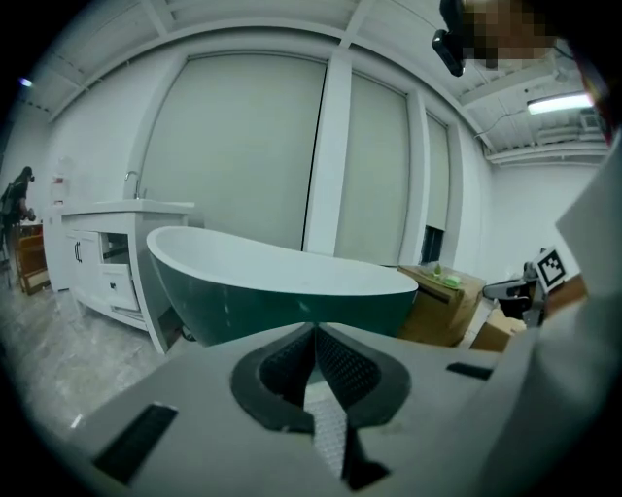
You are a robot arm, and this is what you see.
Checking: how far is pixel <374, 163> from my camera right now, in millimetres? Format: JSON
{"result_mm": 1162}

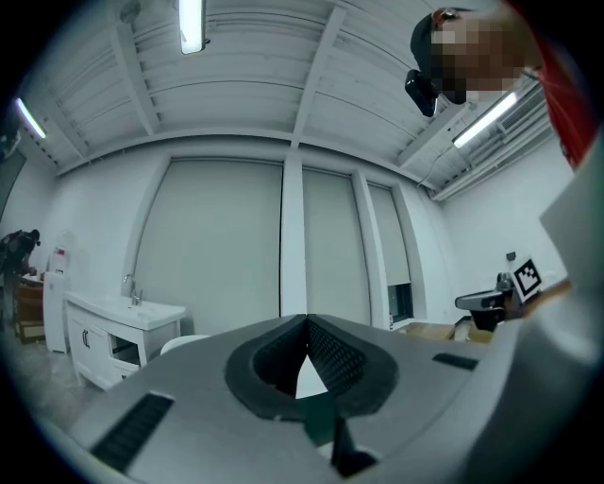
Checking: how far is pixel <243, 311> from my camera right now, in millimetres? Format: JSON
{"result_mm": 1146}

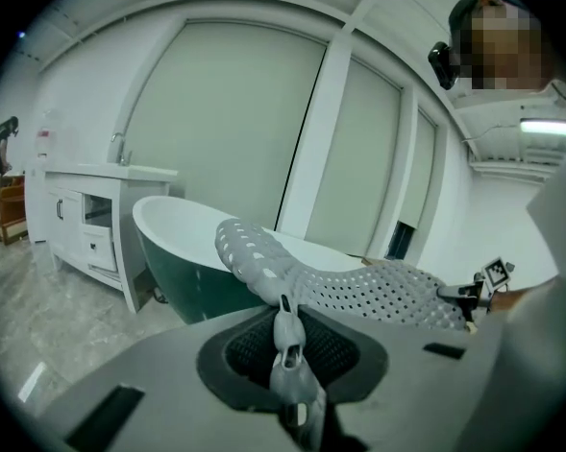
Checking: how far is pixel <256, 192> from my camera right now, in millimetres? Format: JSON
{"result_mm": 1135}

